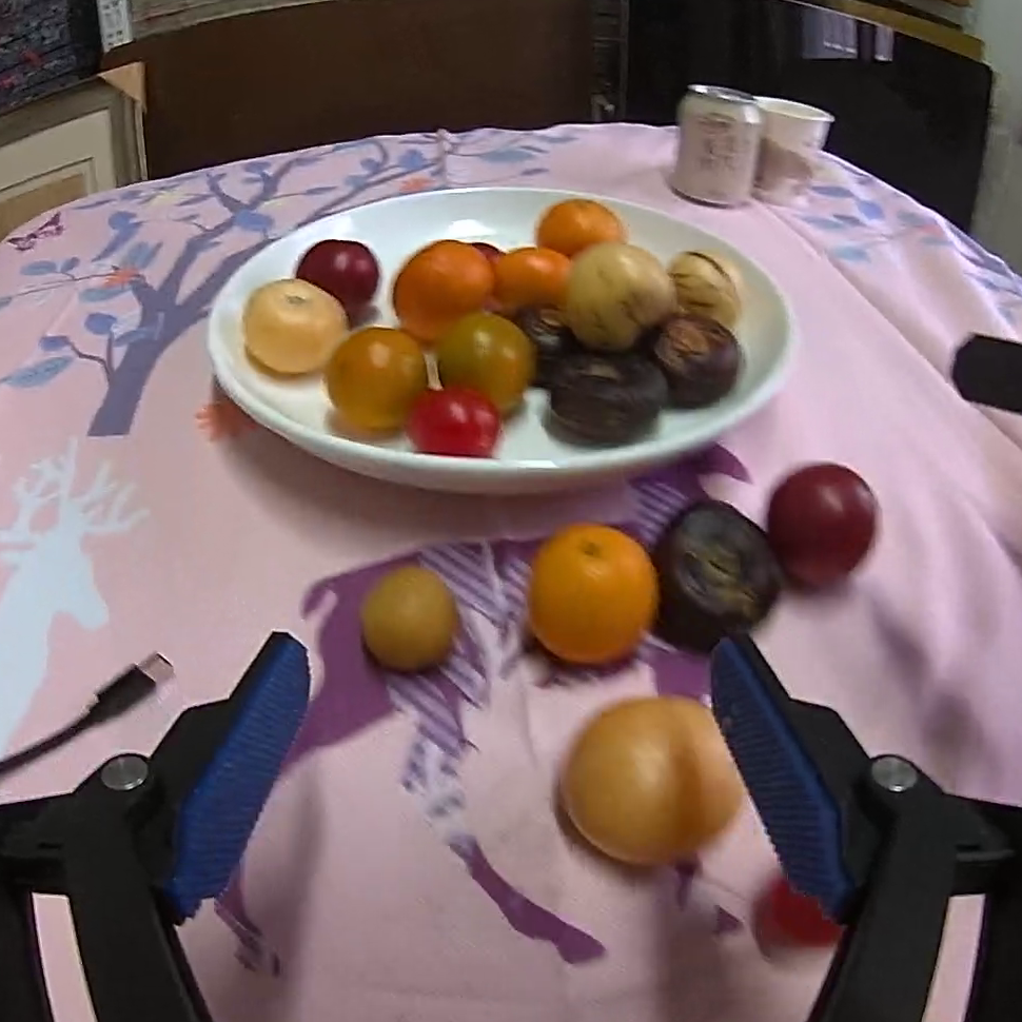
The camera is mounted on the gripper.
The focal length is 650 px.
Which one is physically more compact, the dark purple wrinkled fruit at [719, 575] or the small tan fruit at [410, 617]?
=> small tan fruit
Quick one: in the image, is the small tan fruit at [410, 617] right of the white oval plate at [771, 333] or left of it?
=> left
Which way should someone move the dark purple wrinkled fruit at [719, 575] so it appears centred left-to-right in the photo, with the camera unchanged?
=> left
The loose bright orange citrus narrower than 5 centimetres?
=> Yes.
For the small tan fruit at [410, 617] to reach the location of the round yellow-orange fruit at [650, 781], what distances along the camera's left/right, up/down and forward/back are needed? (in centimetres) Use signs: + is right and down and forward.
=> 5.7, 2.9, -3.9
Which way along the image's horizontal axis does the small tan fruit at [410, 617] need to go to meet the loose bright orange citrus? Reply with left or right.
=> right
